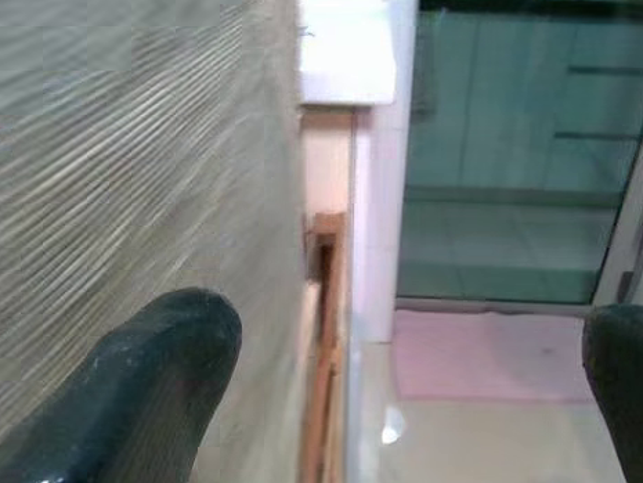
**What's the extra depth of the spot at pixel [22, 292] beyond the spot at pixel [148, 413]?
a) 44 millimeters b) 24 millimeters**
b) 24 millimeters

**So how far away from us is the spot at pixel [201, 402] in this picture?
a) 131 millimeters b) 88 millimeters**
b) 88 millimeters

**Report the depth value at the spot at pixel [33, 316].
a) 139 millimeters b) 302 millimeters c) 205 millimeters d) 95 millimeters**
d) 95 millimeters

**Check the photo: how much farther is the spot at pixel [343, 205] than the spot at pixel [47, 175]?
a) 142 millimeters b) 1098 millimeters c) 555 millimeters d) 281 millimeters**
c) 555 millimeters

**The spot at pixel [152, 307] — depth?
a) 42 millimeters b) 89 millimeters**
b) 89 millimeters

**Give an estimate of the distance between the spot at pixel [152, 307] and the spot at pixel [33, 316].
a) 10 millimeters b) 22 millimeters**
b) 22 millimeters

